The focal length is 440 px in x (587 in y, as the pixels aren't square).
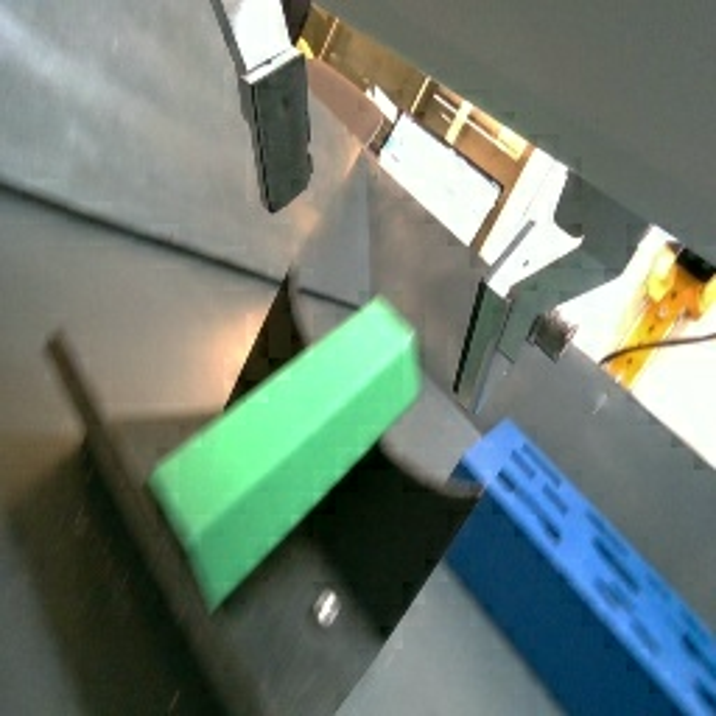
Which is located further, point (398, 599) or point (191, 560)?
point (398, 599)

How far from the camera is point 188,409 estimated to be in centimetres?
22.6

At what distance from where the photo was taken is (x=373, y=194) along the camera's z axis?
27.28 inches

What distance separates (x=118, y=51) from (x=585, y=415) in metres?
0.562

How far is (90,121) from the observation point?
0.294 m

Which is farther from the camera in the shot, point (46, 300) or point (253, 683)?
point (46, 300)

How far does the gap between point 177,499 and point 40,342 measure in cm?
11.6

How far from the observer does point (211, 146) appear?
1.290 ft

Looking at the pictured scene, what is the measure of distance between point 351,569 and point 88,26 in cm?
32.2

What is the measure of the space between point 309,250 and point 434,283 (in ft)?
0.677

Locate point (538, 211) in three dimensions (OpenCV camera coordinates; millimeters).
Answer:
(1243, -728, 2867)

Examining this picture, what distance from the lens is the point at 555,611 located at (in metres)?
0.257

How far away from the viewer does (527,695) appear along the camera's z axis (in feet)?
0.800

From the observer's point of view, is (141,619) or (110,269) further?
(110,269)

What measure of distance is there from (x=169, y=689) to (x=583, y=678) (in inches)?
9.20

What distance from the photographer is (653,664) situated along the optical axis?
0.241 meters

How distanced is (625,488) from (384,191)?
1.476ft

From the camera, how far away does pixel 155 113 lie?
342mm

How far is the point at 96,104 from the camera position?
30.0 cm

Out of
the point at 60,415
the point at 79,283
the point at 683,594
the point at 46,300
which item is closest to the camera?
the point at 60,415

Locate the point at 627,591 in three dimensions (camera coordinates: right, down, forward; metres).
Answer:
(0.202, 0.127, 0.314)

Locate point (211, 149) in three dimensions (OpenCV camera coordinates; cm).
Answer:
(-12.6, -14.1, 39.3)

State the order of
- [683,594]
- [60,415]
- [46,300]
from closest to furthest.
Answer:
[60,415]
[46,300]
[683,594]
